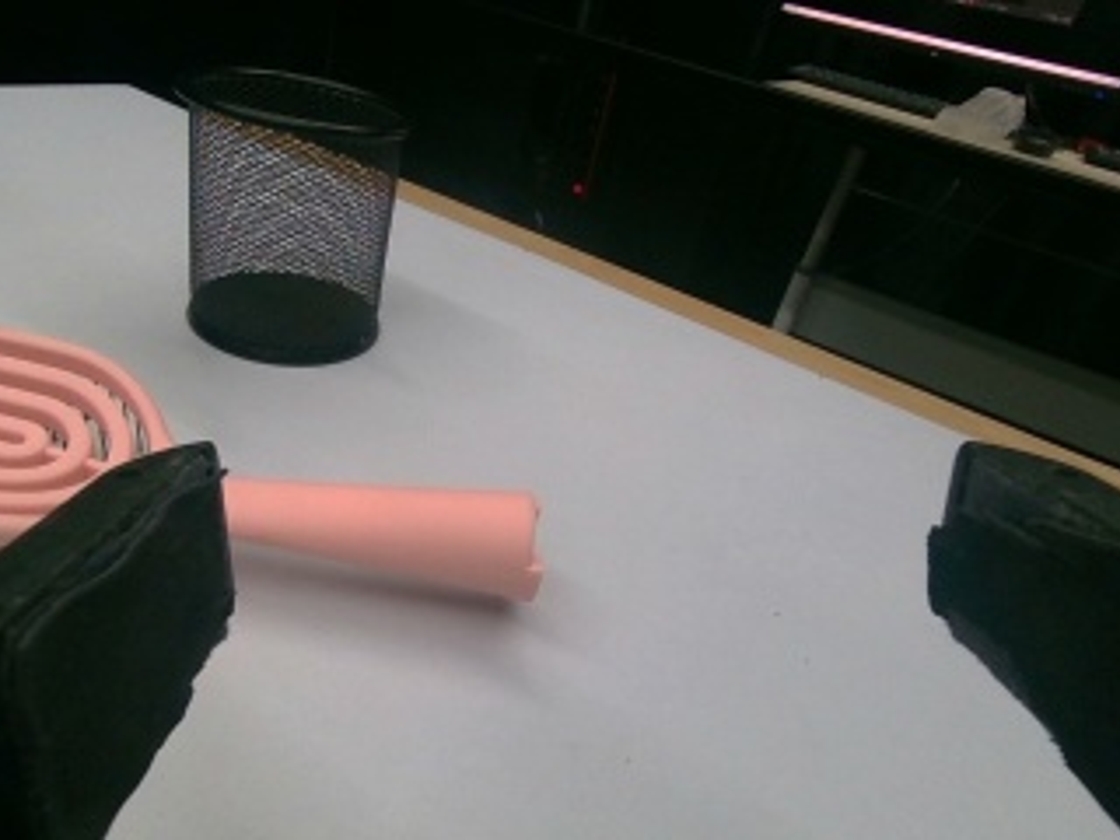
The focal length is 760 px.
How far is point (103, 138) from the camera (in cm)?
51.5
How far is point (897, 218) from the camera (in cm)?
161.3
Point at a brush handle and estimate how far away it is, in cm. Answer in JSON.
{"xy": [449, 537], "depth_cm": 20.1}
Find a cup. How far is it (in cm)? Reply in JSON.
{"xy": [292, 134], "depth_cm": 26.9}
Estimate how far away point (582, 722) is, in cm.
19.4
